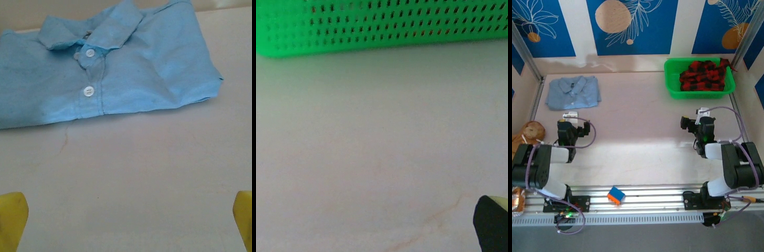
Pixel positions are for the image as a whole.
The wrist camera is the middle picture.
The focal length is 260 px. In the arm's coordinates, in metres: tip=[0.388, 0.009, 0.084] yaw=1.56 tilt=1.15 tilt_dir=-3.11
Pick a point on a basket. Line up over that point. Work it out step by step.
Basket: pixel (352, 17)
Going straight down, the gripper lands at: (355, 251)
Offset right in the image: about 0.001 m
Offset up in the image: about 0.154 m
Image right, in the arm's axes = (cos(yaw), sin(yaw)) = (cos(1.56), sin(1.56)) = (0.011, 1.000)
Image up, in the arm's axes = (-sin(yaw), cos(yaw)) = (-1.000, 0.011)
Move = offset right * image right + offset up * image up = 0.001 * (0.011, 1.000) + 0.154 * (-1.000, 0.011) = (-0.154, 0.003) m
New position = tip + move = (0.388, 0.009) + (-0.154, 0.003) = (0.234, 0.012) m
Length of the move = sqrt((-0.154)^2 + 0.003^2) = 0.154 m
Already lined up (within 0.02 m)? 0.154 >= 0.02, so no
